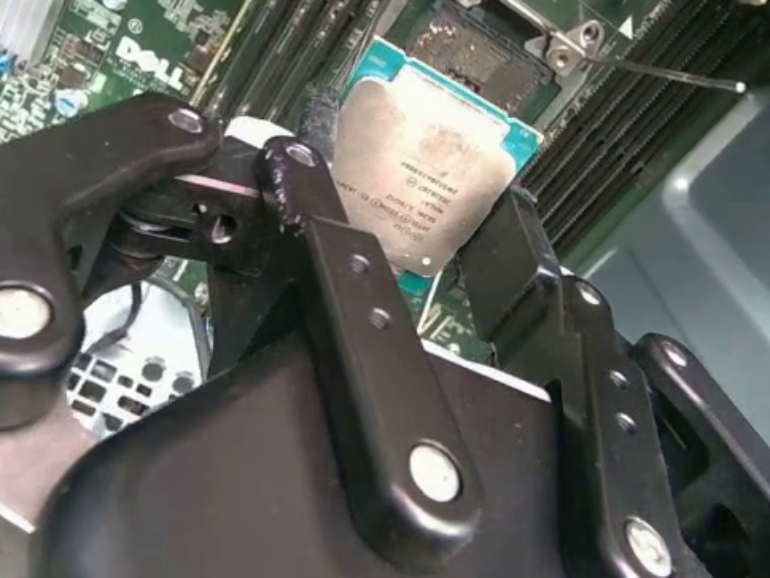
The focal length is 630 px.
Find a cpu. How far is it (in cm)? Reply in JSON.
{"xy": [436, 179], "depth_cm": 14.4}
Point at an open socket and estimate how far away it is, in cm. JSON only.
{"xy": [492, 59], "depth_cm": 23.0}
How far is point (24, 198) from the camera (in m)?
0.072
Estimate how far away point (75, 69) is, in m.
0.236
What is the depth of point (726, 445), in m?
0.096
